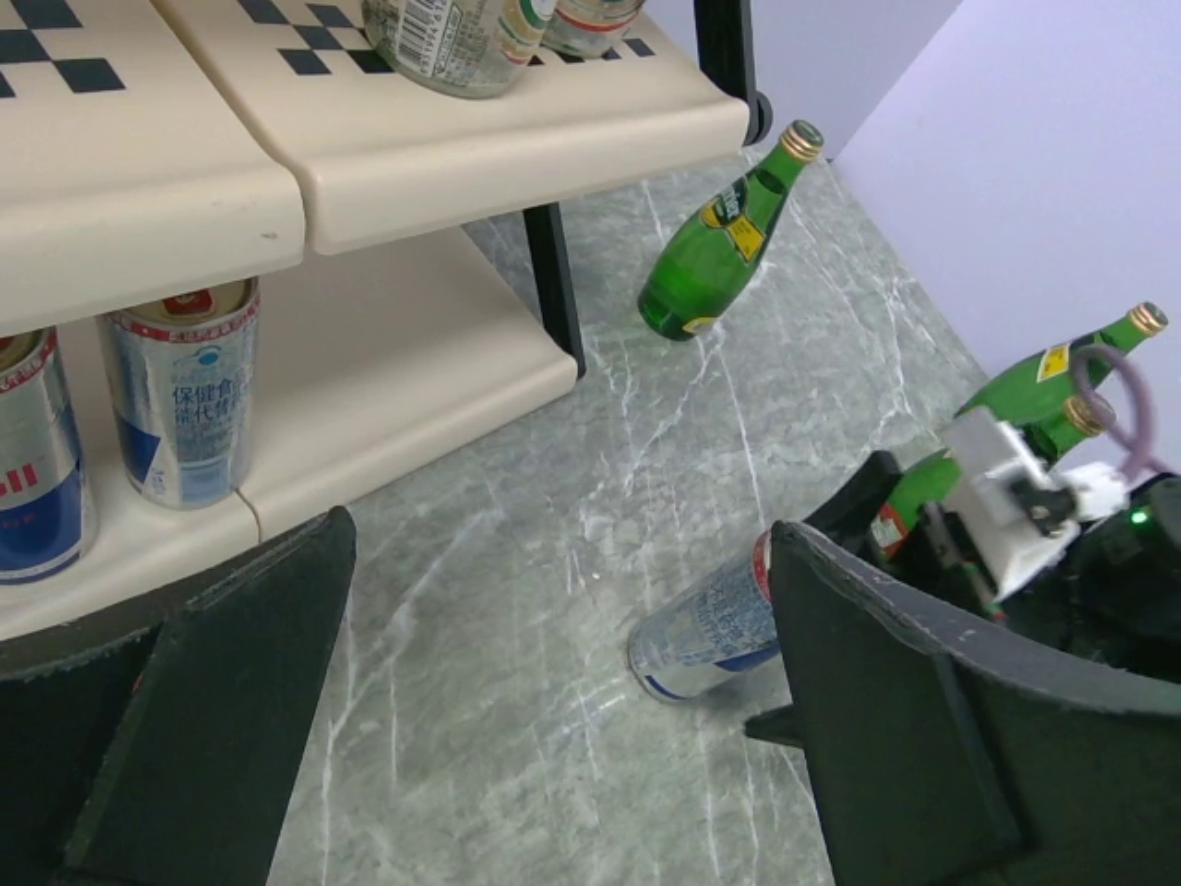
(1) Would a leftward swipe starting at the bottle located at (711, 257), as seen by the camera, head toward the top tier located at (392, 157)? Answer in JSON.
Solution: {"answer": "yes"}
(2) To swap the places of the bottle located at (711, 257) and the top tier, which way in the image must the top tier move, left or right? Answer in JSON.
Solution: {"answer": "right"}
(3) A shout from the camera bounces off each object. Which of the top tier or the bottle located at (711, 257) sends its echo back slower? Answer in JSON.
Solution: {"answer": "the bottle"}
